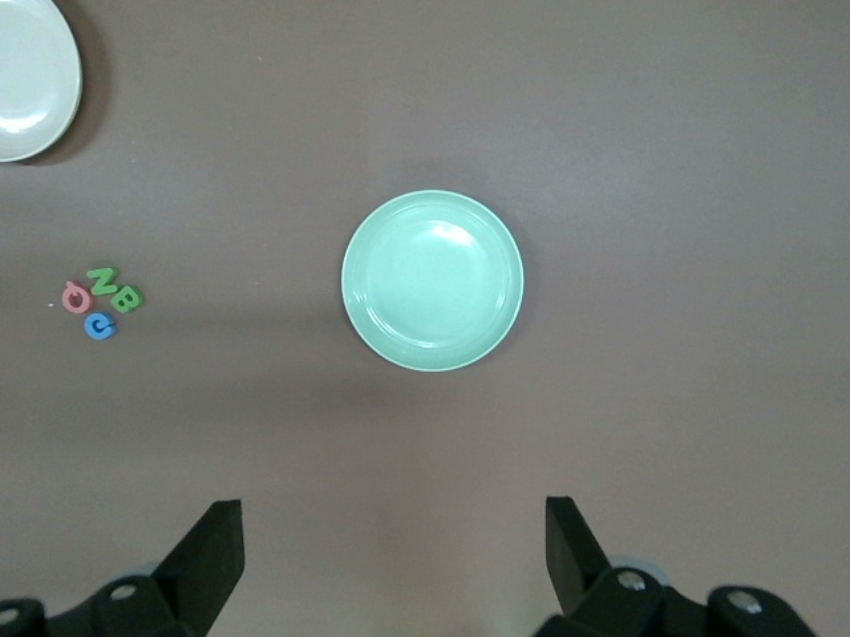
- remaining end effector advance to the mint green plate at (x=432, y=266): 42.5 cm.
- horizontal and vertical fingertip correction for the mint green plate: 2.0 cm right; 7.2 cm up.
